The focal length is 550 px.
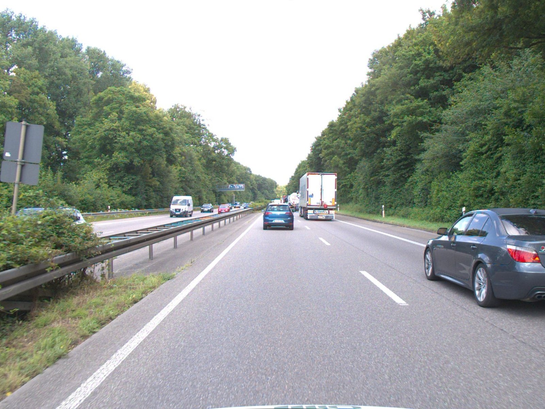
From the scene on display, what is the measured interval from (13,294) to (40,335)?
0.61m

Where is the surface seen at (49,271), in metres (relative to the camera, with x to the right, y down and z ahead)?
(-3.02, 0.87, 7.56)

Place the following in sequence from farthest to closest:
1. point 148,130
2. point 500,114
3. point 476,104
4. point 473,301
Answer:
point 148,130
point 476,104
point 500,114
point 473,301

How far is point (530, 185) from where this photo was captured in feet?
80.4

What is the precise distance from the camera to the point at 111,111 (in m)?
72.6

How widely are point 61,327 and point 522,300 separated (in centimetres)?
568

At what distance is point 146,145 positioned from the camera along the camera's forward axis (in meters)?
69.4

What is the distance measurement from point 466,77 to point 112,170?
47206 mm

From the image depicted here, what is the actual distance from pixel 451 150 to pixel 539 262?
2850 cm

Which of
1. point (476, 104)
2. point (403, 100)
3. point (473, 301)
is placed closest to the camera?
point (473, 301)

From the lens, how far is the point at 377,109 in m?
56.0

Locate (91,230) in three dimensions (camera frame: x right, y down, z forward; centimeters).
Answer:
(-307, 42, 943)

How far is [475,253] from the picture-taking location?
8646 mm

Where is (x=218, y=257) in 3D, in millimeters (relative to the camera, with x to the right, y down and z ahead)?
(-1465, 1365, 14865)

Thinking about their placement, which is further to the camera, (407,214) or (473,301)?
(407,214)

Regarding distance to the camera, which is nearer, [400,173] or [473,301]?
[473,301]

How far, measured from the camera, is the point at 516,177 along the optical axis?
84.9 ft

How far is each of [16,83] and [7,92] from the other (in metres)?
2.83

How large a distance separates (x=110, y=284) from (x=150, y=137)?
61612 millimetres

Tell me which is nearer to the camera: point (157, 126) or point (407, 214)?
point (407, 214)

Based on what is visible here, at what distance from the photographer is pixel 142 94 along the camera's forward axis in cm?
7885

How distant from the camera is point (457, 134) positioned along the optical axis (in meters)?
35.6

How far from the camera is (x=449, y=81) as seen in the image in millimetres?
46809
